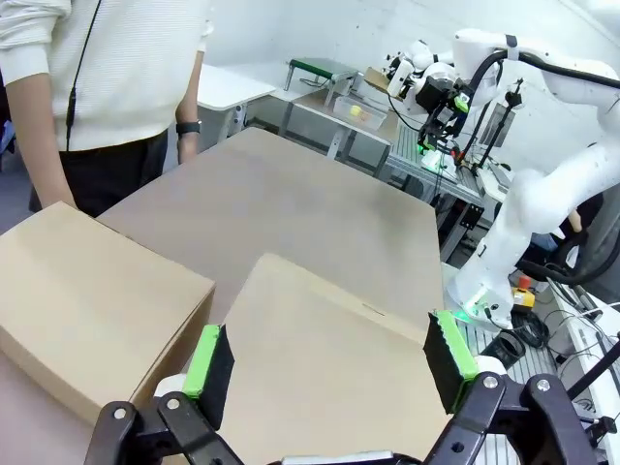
Order pixel (x=554, y=450) and pixel (x=477, y=20) by distance to the camera: which is closest?
pixel (x=554, y=450)
Given pixel (x=59, y=221) and pixel (x=382, y=321), return the one farther from the camera.
pixel (x=382, y=321)
depth check: pixel (x=34, y=76) vs pixel (x=136, y=55), which is farther
pixel (x=136, y=55)
Along the viewing direction, how far away is pixel (x=391, y=33) (centimetres)? No need to be exact.
276 centimeters
